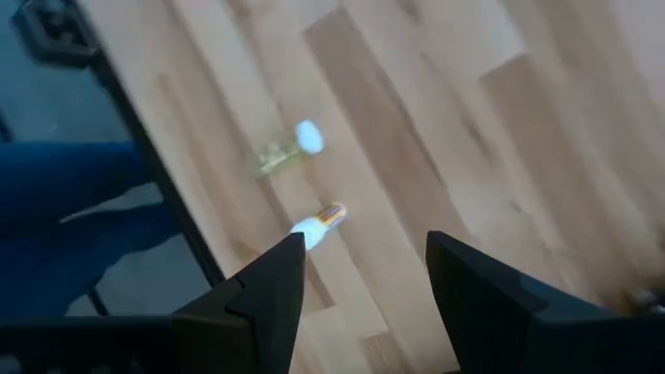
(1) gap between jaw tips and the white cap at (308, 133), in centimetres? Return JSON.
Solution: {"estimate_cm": 17.4}
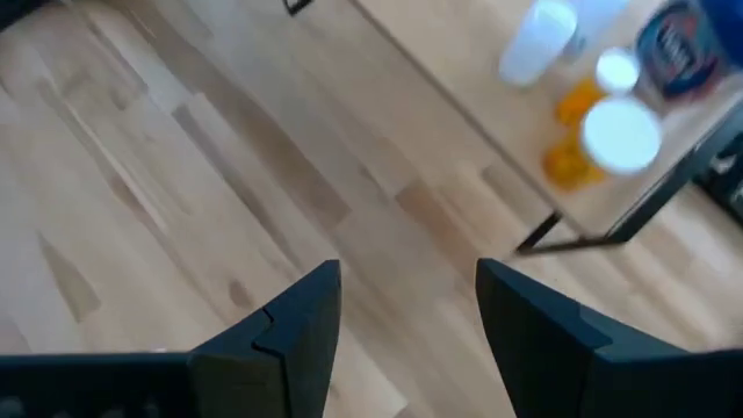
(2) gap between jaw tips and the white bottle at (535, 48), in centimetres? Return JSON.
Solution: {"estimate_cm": 20.9}
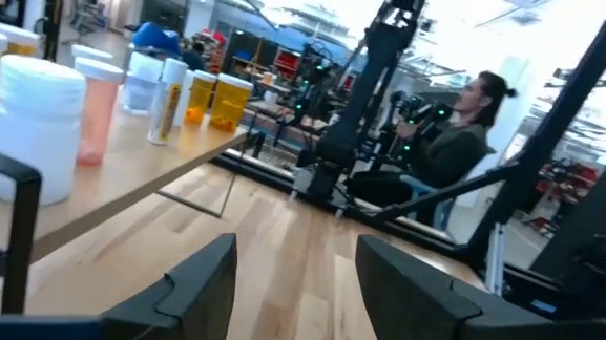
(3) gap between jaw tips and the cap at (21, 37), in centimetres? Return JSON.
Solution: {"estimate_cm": 22.1}
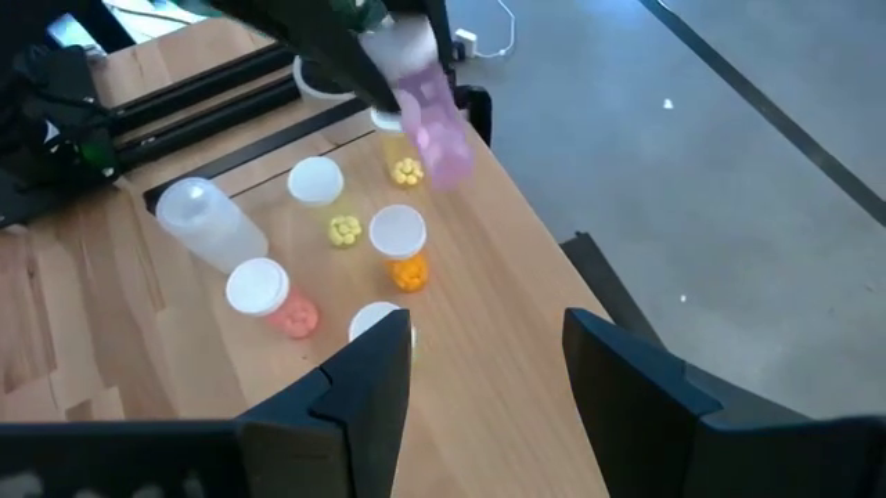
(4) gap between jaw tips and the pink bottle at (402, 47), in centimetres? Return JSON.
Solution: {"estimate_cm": 12.0}
